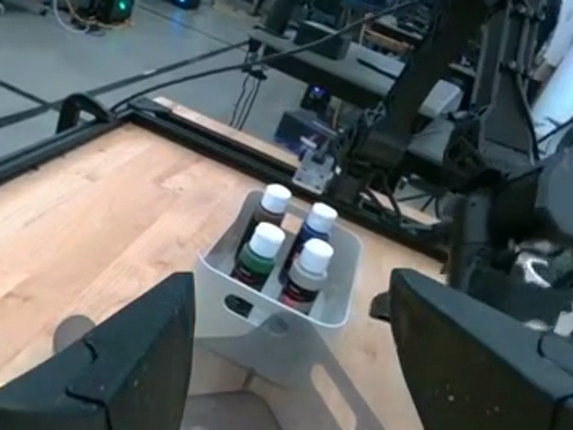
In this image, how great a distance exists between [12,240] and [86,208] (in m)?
0.11

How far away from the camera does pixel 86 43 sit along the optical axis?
372.0cm

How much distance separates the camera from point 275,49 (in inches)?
45.87

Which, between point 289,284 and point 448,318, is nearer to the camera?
point 448,318

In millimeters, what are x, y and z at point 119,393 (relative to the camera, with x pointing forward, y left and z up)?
(61, 20, -21)

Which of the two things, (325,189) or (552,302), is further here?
(325,189)

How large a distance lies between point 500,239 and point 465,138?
0.10 m

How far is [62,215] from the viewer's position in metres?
0.55

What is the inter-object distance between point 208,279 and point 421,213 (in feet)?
1.95

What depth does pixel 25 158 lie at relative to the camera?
0.58 metres

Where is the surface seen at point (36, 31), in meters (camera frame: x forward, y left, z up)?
(3.548, 1.785, 1.309)

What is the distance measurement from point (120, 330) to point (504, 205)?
442mm

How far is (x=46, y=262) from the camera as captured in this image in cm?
47.7

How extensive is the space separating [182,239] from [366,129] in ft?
1.11

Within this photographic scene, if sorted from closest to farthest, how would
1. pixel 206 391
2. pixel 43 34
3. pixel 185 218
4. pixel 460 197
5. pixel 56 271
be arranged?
pixel 206 391 < pixel 56 271 < pixel 460 197 < pixel 185 218 < pixel 43 34

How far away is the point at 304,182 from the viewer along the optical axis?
0.84 metres

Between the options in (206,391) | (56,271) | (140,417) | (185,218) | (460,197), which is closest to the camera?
(140,417)

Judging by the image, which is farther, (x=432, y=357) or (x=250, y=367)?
(x=250, y=367)

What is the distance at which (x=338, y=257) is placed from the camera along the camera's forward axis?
587 millimetres

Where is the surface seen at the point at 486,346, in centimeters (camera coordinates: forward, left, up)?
(7.4, -2.7, -1.8)

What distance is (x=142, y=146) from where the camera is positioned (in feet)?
2.52

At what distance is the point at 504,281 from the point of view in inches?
17.50

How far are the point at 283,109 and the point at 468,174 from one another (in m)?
2.98
